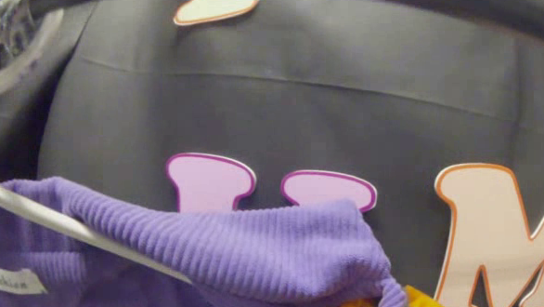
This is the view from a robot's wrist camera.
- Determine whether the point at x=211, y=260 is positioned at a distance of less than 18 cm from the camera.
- yep
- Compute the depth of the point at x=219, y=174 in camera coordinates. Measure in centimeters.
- 41 cm, roughly.
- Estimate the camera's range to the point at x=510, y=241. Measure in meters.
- That's 0.29 m.
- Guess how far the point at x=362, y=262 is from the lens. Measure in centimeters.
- The camera is 11 cm from the point at x=362, y=262.
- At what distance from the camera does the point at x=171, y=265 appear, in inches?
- 5 in, roughly.
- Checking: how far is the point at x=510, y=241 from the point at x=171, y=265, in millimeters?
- They're about 401 mm apart.
